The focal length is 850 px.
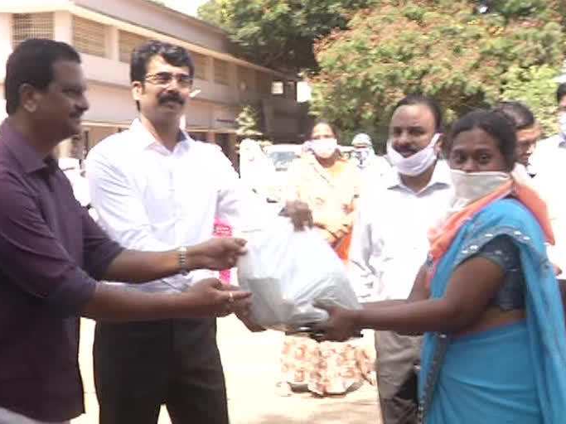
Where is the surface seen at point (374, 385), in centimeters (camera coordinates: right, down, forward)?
(66, 124, 609)

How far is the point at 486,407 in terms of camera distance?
2577 mm

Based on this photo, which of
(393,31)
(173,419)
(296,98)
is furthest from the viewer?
(296,98)

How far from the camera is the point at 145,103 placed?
342 centimetres

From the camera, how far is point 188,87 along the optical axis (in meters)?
3.42

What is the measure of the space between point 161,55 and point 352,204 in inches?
108

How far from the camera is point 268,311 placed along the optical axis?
2699 mm

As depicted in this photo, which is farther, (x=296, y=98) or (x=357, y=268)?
(x=296, y=98)

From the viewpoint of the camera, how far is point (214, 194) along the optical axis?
3.53m

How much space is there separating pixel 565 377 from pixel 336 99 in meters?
19.3

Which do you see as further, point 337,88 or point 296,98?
point 296,98

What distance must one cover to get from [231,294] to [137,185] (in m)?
0.80

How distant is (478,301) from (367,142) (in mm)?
11758

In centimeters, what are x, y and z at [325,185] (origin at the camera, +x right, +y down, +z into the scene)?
(29, -18, 588)

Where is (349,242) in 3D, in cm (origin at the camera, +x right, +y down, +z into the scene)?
(45, 21, 578)

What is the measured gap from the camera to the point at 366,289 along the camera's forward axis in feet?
13.3

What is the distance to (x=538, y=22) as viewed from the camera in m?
20.9

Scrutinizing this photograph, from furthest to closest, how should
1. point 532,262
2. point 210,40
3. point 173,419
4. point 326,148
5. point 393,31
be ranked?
point 210,40, point 393,31, point 326,148, point 173,419, point 532,262

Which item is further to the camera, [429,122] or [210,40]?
[210,40]

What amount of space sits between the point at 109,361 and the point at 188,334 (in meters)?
0.32

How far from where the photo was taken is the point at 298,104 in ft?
129

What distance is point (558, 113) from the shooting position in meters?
5.06

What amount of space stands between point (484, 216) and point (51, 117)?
1302mm
